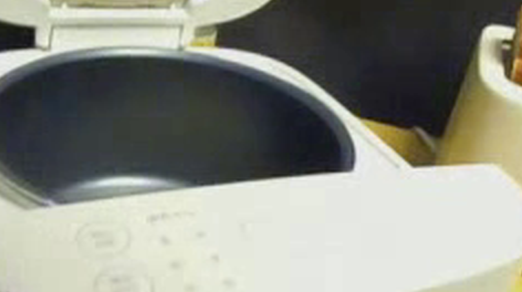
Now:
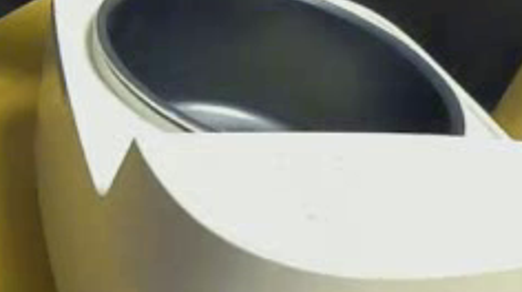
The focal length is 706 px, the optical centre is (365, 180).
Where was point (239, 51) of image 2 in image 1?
[129, 121]
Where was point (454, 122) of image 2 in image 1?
[345, 159]
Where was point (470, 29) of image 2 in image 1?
[406, 58]
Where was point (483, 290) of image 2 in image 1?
out of view
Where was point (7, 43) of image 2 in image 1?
out of view
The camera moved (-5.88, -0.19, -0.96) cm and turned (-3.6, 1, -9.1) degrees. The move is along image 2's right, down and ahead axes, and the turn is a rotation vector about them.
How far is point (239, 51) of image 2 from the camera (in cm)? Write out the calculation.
In image 1: (129, 121)
Lens distortion: too large to triangulate
Depth by eye ≈ 43.9 cm
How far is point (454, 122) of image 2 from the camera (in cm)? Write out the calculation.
In image 1: (345, 159)
Lens distortion: too large to triangulate
Depth by eye ≈ 38.2 cm
